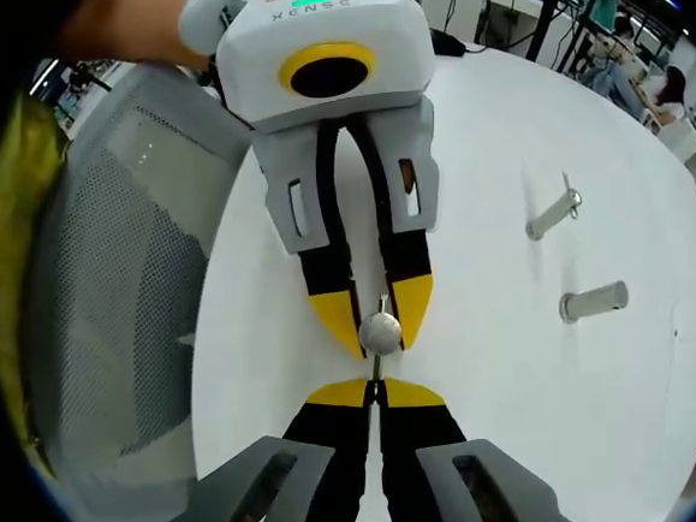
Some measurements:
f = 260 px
Prompt: Tell me if the surface at 467,298 is beyond 40 cm from the camera.
Options: No | Yes
Response: No

Prompt: Tell me if the surface at 433,214 is beyond 9 cm from the camera.
Options: No | Yes
Response: Yes

Prompt: Tell me if the surface at 489,321 is beyond 25 cm from the camera.
Options: No | Yes
Response: No

Prompt: Tell me if the surface at 351,344 is beyond 30 cm from the camera.
Options: Yes | No
Response: No

Prompt: Tell me if the surface at 480,251 is beyond 7.7 cm from the camera.
Options: No | Yes
Response: Yes

Prompt: Tell me if the surface at 430,161 is beyond 20 cm from the camera.
Options: Yes | No
Response: No

